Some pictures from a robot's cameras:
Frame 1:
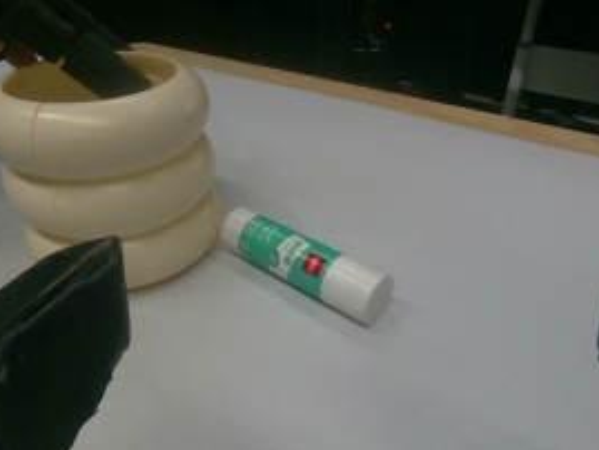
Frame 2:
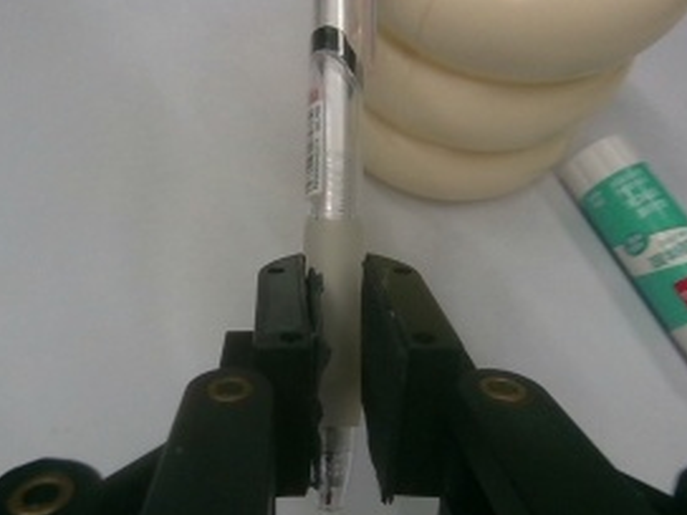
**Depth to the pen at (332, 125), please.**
3.9 in

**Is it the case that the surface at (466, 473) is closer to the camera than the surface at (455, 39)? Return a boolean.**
true

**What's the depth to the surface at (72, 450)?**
6.5 in

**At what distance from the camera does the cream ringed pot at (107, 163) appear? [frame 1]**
8.1 in

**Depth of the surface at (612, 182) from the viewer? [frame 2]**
8.2 in

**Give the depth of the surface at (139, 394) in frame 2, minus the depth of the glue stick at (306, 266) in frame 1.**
-2.4 in

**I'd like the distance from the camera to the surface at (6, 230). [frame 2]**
7.6 in

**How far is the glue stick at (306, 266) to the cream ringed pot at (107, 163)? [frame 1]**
3.9 in

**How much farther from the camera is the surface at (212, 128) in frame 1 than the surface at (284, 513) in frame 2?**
10.0 in

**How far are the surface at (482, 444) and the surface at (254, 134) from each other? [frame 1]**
11.8 in

